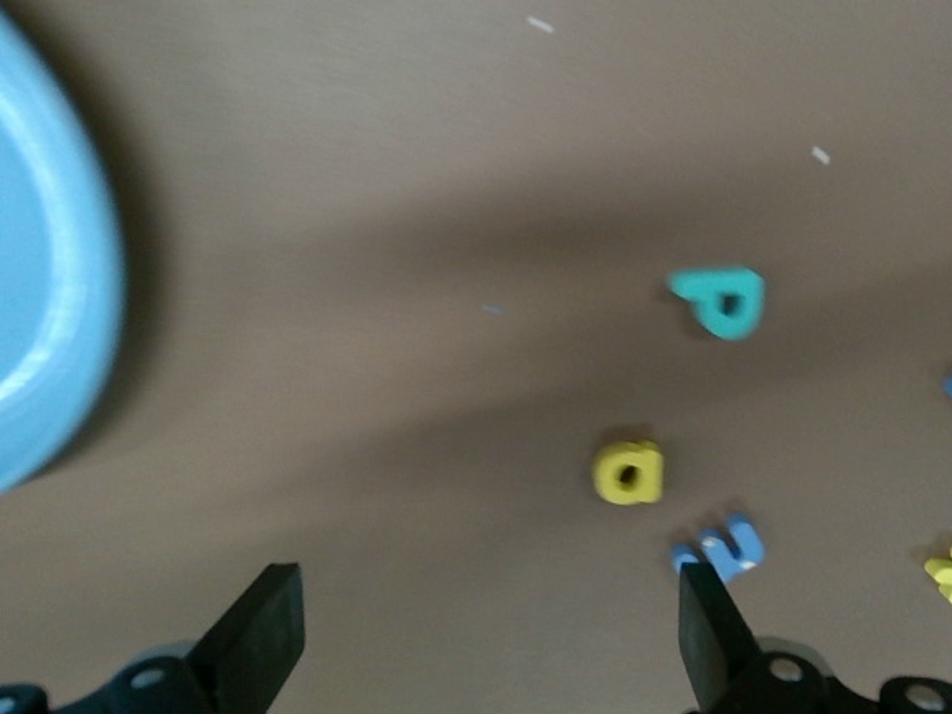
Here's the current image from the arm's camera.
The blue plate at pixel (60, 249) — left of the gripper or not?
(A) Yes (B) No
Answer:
(A) Yes
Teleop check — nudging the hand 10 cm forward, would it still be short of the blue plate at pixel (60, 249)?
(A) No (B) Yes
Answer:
(A) No
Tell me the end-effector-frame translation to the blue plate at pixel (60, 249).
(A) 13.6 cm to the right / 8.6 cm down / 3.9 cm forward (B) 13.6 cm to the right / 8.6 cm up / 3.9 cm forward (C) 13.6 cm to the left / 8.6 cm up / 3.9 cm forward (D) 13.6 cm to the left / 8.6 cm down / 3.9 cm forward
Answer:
(C) 13.6 cm to the left / 8.6 cm up / 3.9 cm forward
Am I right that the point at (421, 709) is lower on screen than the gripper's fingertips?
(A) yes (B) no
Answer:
(A) yes
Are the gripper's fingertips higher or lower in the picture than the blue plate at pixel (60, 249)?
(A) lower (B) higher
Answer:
(A) lower
